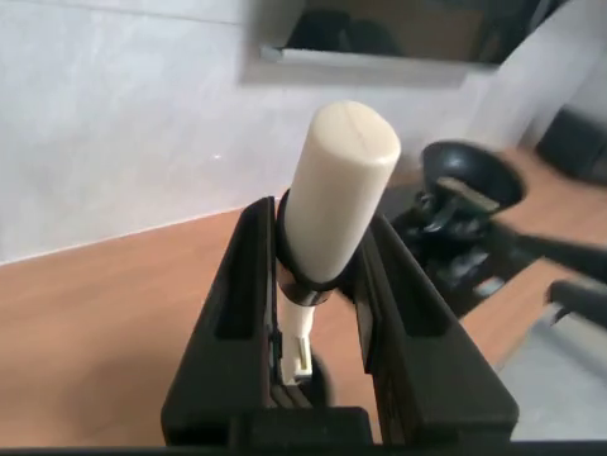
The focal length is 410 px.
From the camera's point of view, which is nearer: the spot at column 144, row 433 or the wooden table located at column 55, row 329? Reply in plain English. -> Pretty sure it's the spot at column 144, row 433.
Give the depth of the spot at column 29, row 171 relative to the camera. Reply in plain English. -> 62.8 cm or so.
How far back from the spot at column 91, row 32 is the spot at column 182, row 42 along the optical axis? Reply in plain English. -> 10.5 cm behind.
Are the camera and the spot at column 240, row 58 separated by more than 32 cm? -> Yes
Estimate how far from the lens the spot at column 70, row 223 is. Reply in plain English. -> I'd estimate 72.8 cm.
